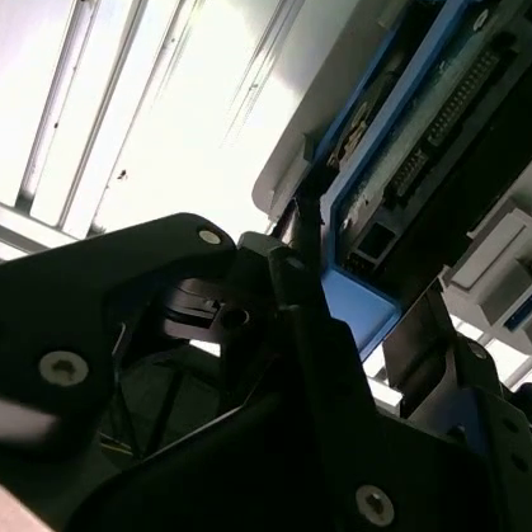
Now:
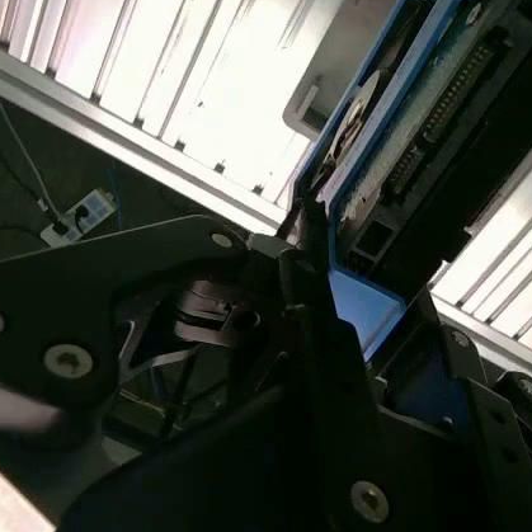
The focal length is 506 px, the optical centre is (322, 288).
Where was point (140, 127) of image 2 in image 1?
[26, 212]
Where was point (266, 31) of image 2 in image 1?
[223, 57]
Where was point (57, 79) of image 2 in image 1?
out of view
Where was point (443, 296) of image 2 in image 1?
hidden
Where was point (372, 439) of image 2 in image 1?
on the gripper
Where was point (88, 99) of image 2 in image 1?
out of view
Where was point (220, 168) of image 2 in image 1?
hidden
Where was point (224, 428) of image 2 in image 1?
on the gripper
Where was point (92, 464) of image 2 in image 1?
on the gripper
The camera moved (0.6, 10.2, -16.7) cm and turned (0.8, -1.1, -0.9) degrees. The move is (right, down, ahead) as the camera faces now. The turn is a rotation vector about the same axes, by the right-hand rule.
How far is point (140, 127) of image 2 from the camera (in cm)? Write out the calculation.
Same point in image 1: (26, 212)
Lens distortion: small
Without the rotation = (26, 212) rotated by (-0.8, 1.1, 0.9) degrees = (41, 215)
Parallax in x = 41 - 140 = -99 px
Pixels from centre = 41 - 322 = -281 px
Depth = (focal length * move right - pixels from centre * move ahead) / parallax = (506 * 0.6 - (-281) * (-16.7)) / (-99) = (303.6 - 4692.7) / (-99) = -4389.1 / (-99) = 44.3 cm
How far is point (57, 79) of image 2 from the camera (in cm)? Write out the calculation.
Same point in image 1: out of view, so can't triangulate
Depth by eye: about 42.5 cm
